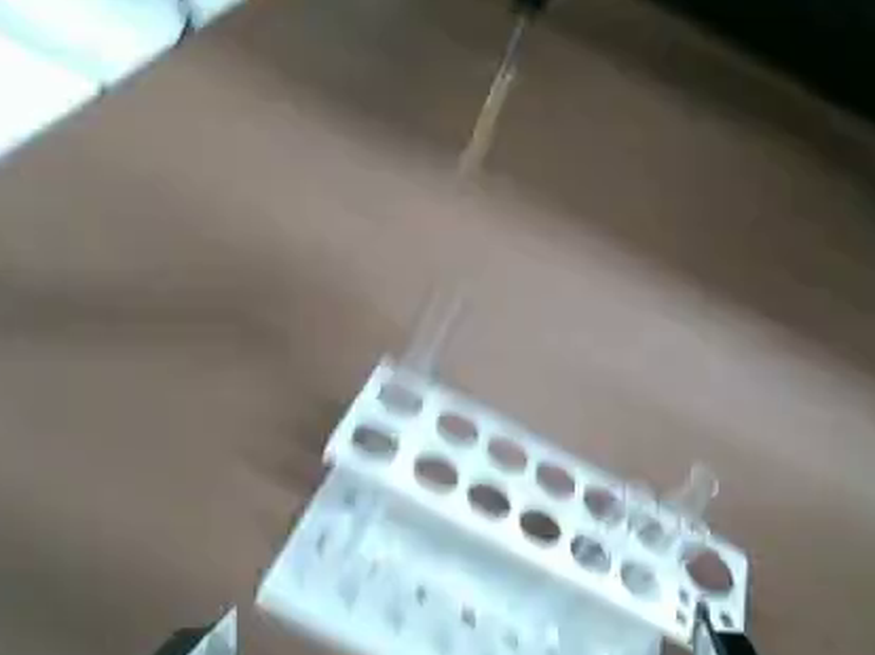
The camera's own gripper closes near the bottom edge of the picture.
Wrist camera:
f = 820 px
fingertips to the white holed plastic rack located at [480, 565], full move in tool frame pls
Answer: 0.5 in left, 3.5 in down and 11.2 in forward.
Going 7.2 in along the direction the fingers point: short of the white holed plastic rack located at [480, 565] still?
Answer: Yep.
